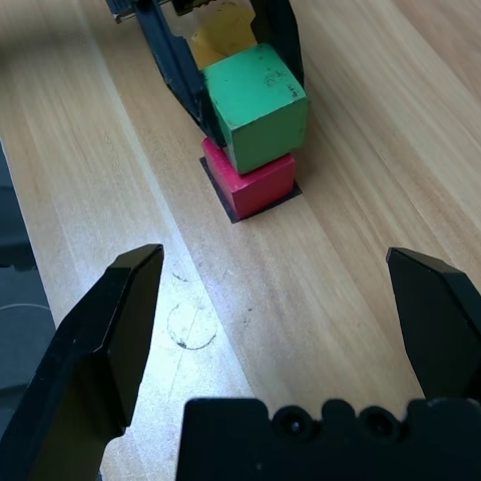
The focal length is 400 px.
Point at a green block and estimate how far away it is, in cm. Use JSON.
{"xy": [260, 100], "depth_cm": 18.5}
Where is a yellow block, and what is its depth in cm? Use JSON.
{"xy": [223, 35], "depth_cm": 25.6}
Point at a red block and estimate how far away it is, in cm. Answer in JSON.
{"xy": [258, 189], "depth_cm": 22.8}
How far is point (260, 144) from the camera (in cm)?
19.8
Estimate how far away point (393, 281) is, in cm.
12.3
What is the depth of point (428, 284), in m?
0.103
